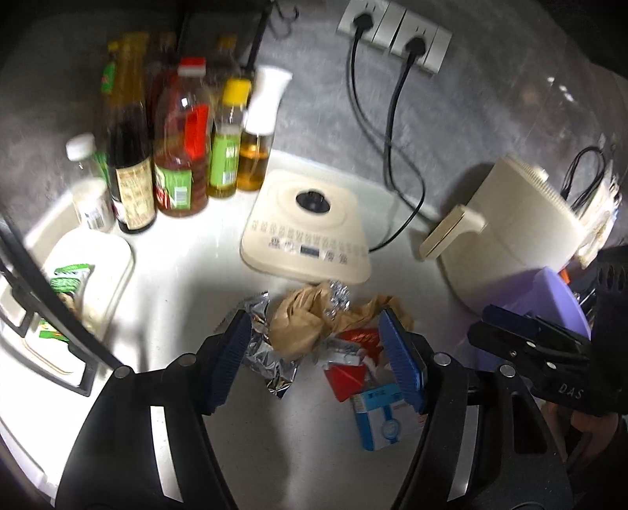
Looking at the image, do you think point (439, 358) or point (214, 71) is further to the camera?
point (214, 71)

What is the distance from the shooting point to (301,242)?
311mm

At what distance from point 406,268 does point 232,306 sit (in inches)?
11.21

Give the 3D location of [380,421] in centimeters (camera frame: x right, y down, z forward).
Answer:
(6.3, 15.9, 17.9)

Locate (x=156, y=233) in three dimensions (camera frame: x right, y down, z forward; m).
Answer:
(-0.213, -0.025, 0.277)

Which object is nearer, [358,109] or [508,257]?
[508,257]

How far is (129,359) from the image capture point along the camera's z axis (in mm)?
165

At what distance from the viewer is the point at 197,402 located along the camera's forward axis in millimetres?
63

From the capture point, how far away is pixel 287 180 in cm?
40.4

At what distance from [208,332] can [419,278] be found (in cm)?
33.2

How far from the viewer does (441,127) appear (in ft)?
1.167

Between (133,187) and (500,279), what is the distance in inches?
20.71

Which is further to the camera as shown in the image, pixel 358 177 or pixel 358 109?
pixel 358 177

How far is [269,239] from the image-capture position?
0.972 feet

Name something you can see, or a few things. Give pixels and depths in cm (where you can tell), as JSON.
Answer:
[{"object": "purple bin", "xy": [549, 298]}, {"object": "white countertop", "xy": [188, 274], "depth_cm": 25.6}, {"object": "white lidded tub", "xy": [94, 283]}, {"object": "cream air fryer", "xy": [510, 235], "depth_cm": 27.3}, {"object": "torn red packet", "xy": [349, 365], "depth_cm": 21.5}]

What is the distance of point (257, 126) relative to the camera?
1.054 feet

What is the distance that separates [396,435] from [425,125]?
462 millimetres

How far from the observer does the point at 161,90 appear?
197 millimetres
